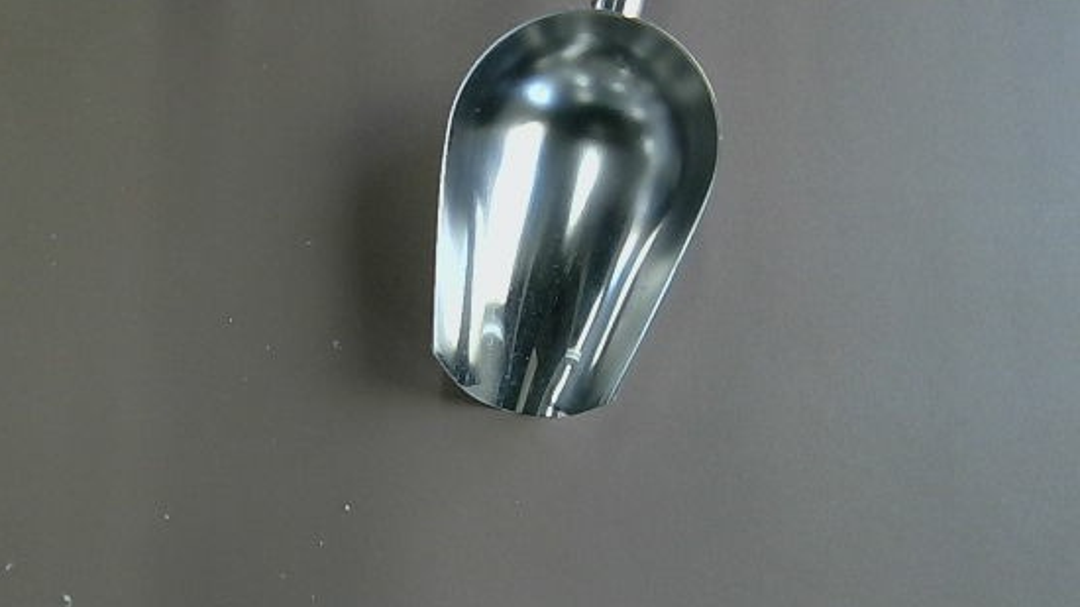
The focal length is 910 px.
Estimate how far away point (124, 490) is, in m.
0.354
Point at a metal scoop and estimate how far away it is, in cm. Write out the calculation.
Location: (580, 146)
Opposite edges: (452, 112), (717, 139)
Apparent size = sqrt((717 - 452)^2 + (139 - 112)^2) = 266 px
True size ≈ 9.5 cm
Distance from the camera = focal length * true size / apparent size = 910 * 9.5 / 266 = 32.5 cm
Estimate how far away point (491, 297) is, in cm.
33.6
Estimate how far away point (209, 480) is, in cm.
35.3
